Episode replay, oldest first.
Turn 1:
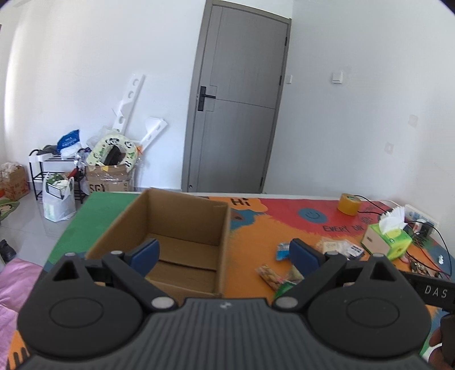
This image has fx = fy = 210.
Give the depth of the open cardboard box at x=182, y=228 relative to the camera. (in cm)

38.4 cm

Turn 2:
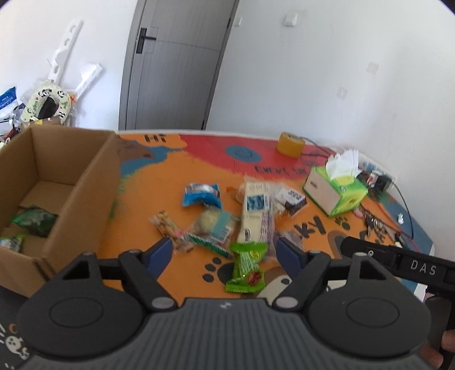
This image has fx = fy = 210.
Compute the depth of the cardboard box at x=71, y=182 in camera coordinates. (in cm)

26.2 cm

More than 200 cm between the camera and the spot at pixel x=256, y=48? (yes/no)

no

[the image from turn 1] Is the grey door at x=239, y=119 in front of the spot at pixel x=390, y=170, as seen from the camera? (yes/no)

no

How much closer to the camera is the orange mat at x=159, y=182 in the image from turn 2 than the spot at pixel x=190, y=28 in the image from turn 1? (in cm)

112.4 cm

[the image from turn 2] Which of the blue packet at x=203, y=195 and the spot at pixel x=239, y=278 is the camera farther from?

the blue packet at x=203, y=195

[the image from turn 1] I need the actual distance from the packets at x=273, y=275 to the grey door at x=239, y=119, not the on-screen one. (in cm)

180.7 cm

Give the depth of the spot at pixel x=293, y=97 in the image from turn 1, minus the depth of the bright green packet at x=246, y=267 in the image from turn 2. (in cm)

146.5 cm

